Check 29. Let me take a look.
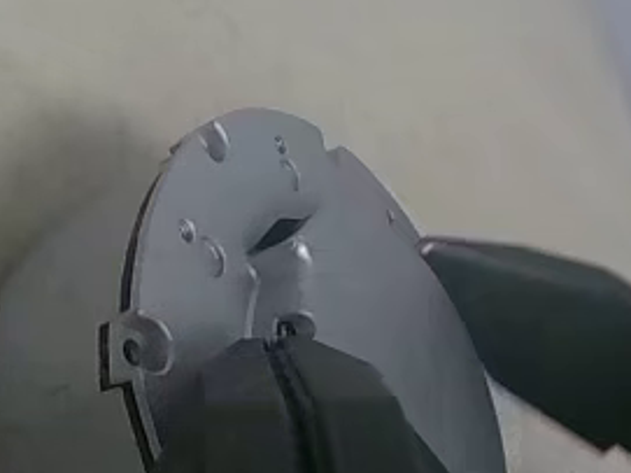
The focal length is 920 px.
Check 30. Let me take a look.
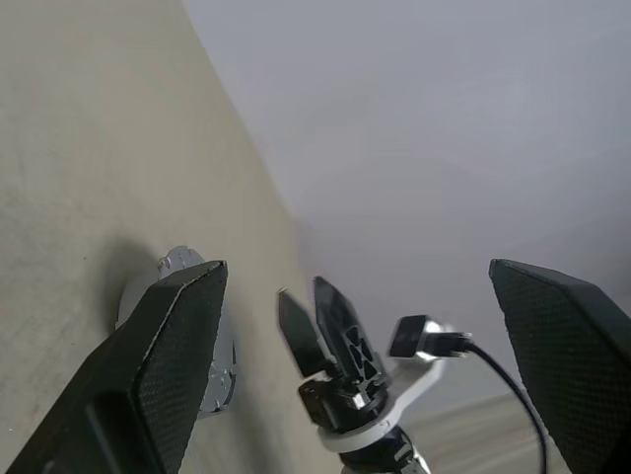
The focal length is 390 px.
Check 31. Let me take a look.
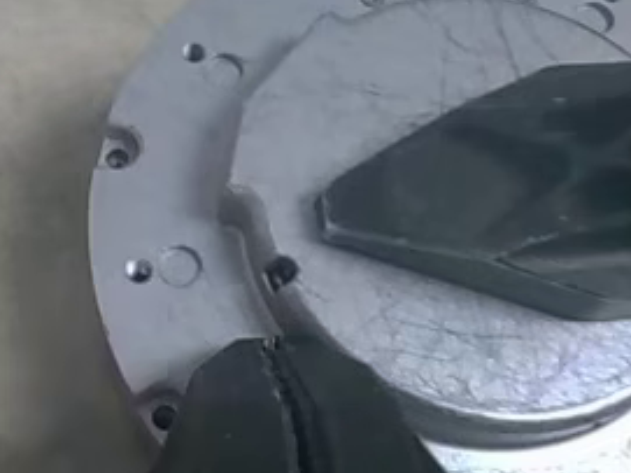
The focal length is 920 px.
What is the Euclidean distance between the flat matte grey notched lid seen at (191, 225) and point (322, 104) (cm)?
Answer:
roughly 2.3 cm
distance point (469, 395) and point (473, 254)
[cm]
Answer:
1.5 cm or so.
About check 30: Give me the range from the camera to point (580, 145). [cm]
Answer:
It's roughly 84.6 cm from the lens.
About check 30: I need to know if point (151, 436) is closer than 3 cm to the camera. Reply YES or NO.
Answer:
NO
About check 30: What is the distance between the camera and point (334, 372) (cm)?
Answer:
26.4 cm, roughly.
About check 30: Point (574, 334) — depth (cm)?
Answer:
Around 6.8 cm.
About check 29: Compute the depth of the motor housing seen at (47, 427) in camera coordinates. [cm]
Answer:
10.7 cm.
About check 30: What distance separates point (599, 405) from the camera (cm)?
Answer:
Maybe 6.4 cm.
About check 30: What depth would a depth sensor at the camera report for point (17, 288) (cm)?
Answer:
14.6 cm, roughly.
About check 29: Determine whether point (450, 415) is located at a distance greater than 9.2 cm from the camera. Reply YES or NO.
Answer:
YES
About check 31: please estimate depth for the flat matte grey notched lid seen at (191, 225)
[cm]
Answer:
I'd estimate 11.4 cm.
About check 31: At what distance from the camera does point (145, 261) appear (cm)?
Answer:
Around 11.2 cm.
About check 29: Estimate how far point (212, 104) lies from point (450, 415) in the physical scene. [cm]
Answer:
roughly 9.5 cm
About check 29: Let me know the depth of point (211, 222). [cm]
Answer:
11.8 cm, roughly.
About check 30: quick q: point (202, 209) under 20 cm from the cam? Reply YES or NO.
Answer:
NO
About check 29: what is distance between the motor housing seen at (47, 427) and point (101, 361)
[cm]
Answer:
I'd say 1.5 cm.
